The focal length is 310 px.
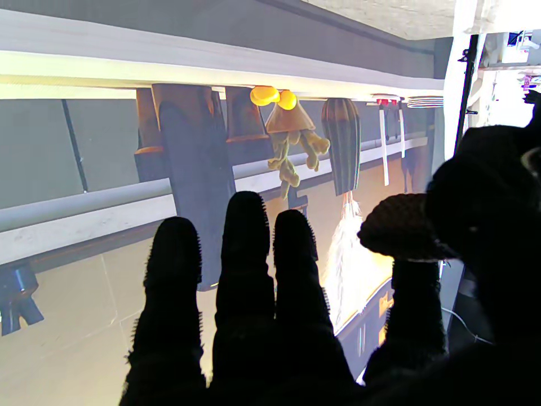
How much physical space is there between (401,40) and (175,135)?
67.1cm

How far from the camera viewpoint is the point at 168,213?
36.7cm

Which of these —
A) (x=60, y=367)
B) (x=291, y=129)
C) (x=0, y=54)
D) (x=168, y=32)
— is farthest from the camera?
(x=291, y=129)

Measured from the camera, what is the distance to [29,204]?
0.926 feet

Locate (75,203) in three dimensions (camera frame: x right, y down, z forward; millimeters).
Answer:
(-181, 1, 305)

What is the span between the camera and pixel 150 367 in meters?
0.089

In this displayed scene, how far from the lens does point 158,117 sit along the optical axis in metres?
0.350

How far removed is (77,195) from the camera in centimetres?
30.6

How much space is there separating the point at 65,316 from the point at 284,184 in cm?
32.2

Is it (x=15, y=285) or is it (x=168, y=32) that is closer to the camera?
(x=15, y=285)

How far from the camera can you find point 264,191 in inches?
18.48

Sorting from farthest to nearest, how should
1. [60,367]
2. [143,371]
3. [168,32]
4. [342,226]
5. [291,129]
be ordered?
[342,226], [291,129], [168,32], [60,367], [143,371]

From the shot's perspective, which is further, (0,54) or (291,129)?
(291,129)

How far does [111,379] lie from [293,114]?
16.58 inches

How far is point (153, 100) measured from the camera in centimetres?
34.5

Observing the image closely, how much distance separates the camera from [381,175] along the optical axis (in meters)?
0.741

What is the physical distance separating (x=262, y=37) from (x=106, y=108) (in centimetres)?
25.0

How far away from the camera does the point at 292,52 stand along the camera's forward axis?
1.620 ft

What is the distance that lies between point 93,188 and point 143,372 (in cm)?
27.0

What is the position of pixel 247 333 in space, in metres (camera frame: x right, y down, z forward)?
(-0.006, 0.037, 0.089)

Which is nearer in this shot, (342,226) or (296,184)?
(296,184)

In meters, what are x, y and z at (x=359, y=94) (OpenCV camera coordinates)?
(0.190, -0.231, 0.639)

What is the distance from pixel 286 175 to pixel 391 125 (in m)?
0.407
